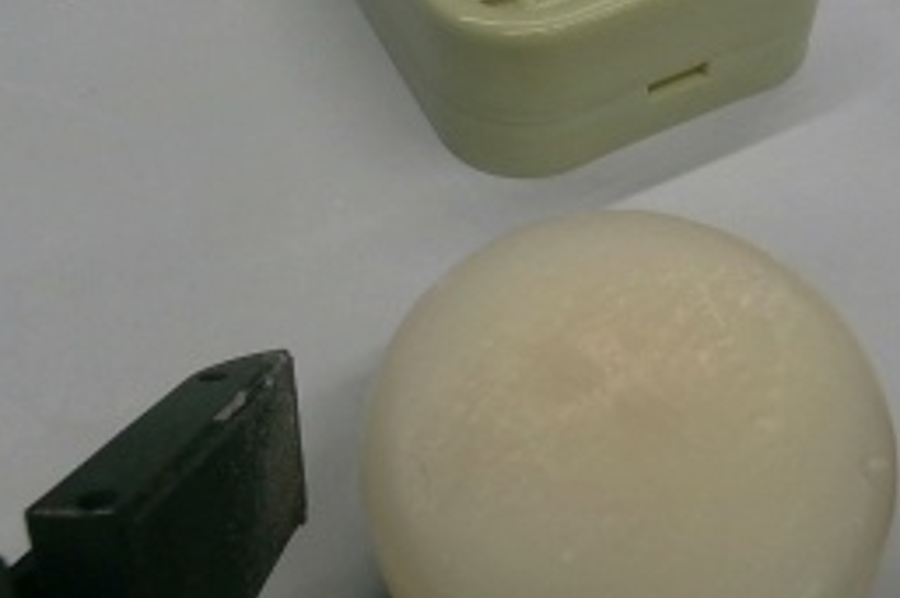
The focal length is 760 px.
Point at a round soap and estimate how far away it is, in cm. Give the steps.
Position in the image: (632, 452)
Endpoints: (365, 452), (892, 496)
Size in the image = √((892 - 365)² + (496 - 452)²) = 529 px
Real size ≈ 6.3 cm
Depth = focal length · real size / size in the image = 760 · 6.3 / 529 = 9.1 cm
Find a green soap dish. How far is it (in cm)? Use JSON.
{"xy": [576, 36], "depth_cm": 12.9}
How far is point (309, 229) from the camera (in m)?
0.148
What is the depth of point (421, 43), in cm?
14.3
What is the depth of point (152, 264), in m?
0.145
